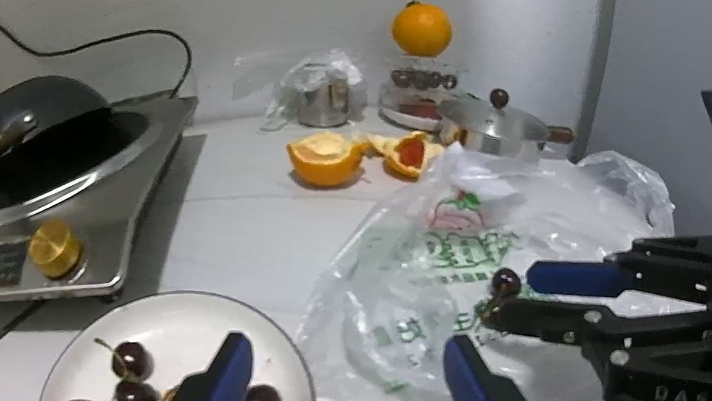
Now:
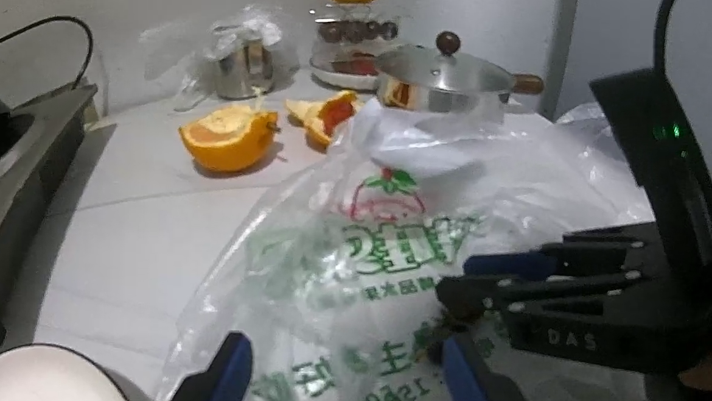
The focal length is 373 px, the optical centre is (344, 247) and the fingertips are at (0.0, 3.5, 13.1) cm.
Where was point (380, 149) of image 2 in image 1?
[458, 178]
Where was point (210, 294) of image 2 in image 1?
[338, 266]
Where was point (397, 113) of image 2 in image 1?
[471, 153]
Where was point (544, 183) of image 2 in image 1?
[567, 211]
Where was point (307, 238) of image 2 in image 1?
[402, 237]
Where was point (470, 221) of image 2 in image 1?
[513, 236]
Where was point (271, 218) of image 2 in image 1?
[382, 218]
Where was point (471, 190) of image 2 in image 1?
[515, 212]
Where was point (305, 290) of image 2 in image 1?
[399, 273]
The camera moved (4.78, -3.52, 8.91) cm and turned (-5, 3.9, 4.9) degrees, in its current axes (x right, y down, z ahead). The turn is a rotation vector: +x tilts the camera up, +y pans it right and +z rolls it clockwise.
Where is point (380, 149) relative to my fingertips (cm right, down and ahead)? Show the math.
Same point in image 1: (458, 178)
Lens distortion: too large to triangulate
Depth ≈ 21.2 cm
Right of the camera = (x - centre x) · depth / focal length = (380 - 344) · 21.2 / 373 = 2.0 cm
Down from the camera = (y - centre y) · depth / focal length = (149 - 247) · 21.2 / 373 = -5.6 cm
From the fingertips = (right, down, depth) - fingertips = (2.0, -5.6, 21.2) - (0.0, 3.5, 13.1) = (2.0, -9.1, 8.1) cm
Between the fingers? no
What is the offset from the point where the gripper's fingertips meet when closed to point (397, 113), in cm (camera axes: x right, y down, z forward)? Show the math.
Same point in image 1: (471, 153)
Lens distortion: too large to triangulate
Depth ≈ 20.4 cm
Right of the camera ≈ 3.0 cm
Down from the camera ≈ -7.7 cm
From the fingertips = (right, down, depth) - fingertips = (3.0, -7.7, 20.4) - (0.0, 3.5, 13.1) = (3.0, -11.2, 7.3) cm
Between the fingers? no
